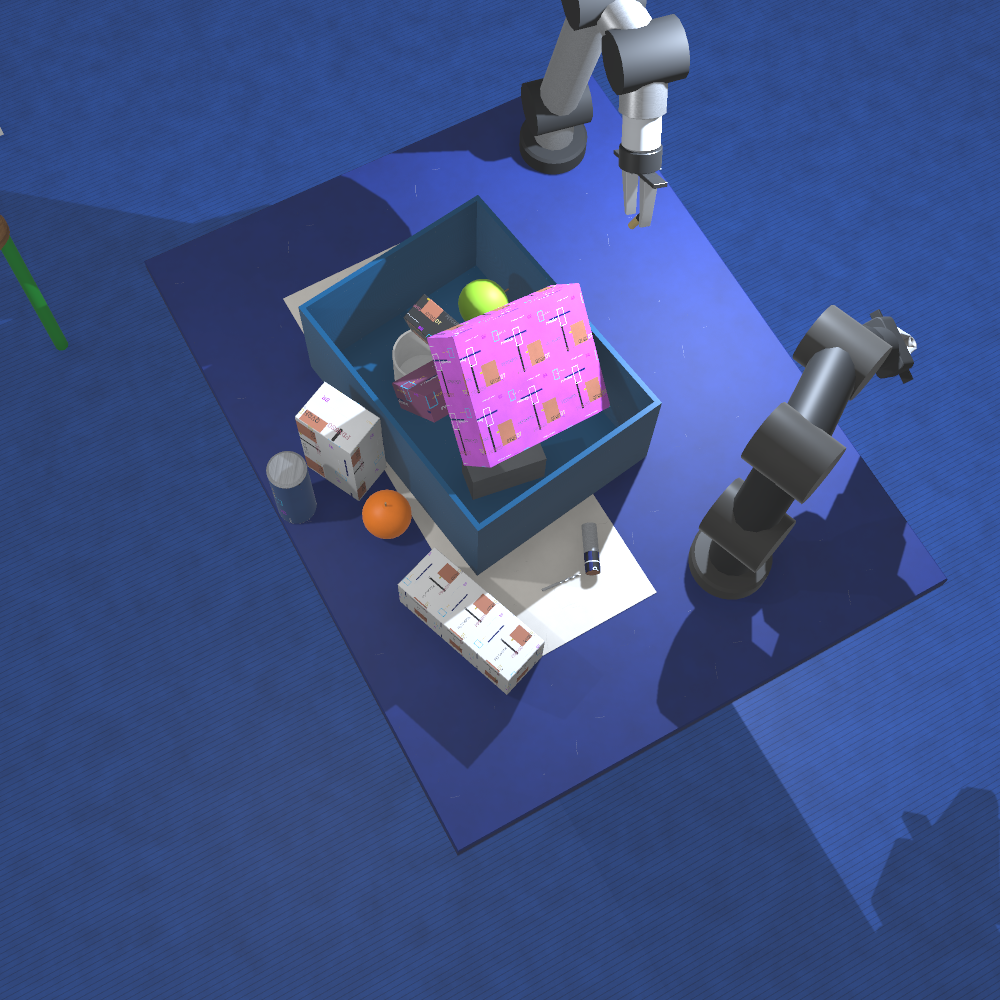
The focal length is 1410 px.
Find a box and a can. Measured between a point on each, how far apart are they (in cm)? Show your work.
Box: at (519, 374), depth ≈ 178.8 cm
Can: at (291, 487), depth ≈ 182.0 cm
Difference across the image ≈ 32.8 cm
Depth difference = 182.0 - 178.8 = 3.2 cm
Distance = √(difference across the image² + depth difference²) = √(32.8² + 3.2²) = 33.0 cm
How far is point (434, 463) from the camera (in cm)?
197.5
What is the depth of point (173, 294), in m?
2.074
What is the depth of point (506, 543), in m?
1.884
